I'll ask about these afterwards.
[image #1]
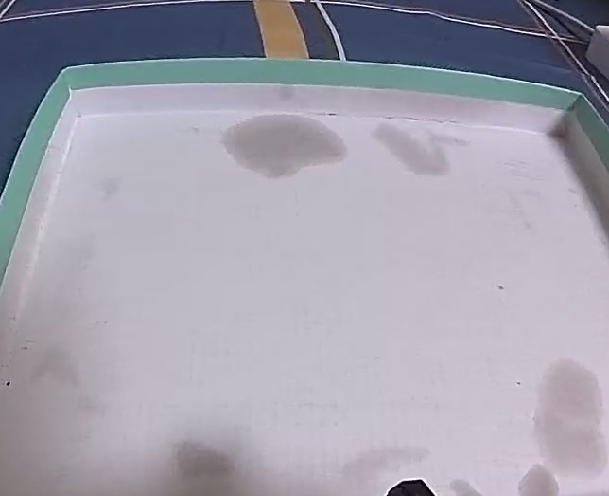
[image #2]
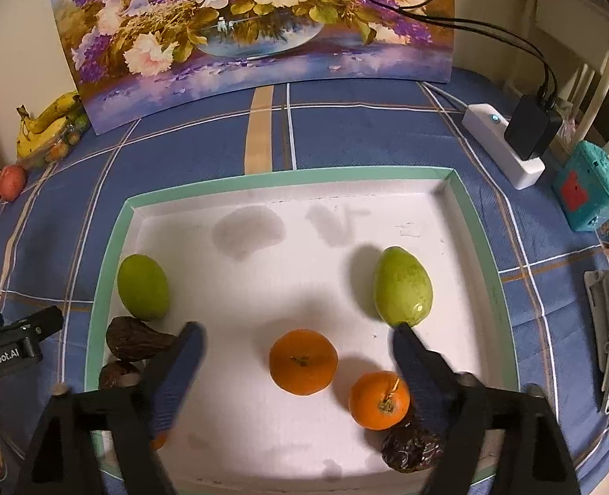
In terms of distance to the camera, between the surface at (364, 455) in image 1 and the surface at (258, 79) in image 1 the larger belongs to the surface at (258, 79) in image 1.
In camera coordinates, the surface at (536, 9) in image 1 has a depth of 46 centimeters.
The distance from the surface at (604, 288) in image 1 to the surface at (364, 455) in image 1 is 15 centimeters.
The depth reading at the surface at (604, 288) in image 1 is 25 centimeters.
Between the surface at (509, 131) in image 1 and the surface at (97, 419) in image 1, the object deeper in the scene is the surface at (509, 131) in image 1.
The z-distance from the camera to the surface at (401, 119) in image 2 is 27 centimeters.
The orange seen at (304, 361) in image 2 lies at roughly 13 centimeters from the camera.
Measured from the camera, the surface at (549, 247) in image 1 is 26 centimeters away.
